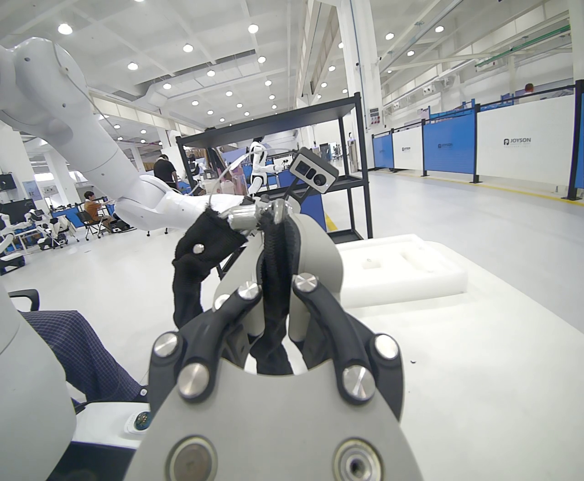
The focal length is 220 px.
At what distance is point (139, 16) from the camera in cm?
303.4

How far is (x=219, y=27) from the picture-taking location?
12.024 ft

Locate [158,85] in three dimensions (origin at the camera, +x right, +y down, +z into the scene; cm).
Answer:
(-294.7, -355.3, 494.0)

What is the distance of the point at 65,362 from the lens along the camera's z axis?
0.719m

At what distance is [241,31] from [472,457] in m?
5.594

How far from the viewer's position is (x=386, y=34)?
4056mm

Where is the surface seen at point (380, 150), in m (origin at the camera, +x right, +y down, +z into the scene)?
(2.254, -1.963, 4.934)

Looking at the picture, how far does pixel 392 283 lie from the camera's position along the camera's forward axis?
398 mm

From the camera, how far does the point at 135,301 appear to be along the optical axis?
186.4 centimetres

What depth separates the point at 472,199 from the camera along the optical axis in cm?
252.3

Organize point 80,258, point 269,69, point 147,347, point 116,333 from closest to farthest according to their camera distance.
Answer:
point 147,347
point 116,333
point 80,258
point 269,69

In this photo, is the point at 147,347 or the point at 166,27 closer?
the point at 147,347

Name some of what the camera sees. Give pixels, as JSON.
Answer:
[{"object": "lock", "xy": [243, 217]}]

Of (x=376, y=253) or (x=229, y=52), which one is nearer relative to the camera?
(x=376, y=253)

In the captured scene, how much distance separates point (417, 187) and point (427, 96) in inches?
120.93

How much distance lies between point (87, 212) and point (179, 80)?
358.4 centimetres

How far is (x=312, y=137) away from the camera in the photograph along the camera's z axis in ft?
15.952

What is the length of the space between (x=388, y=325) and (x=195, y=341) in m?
0.377
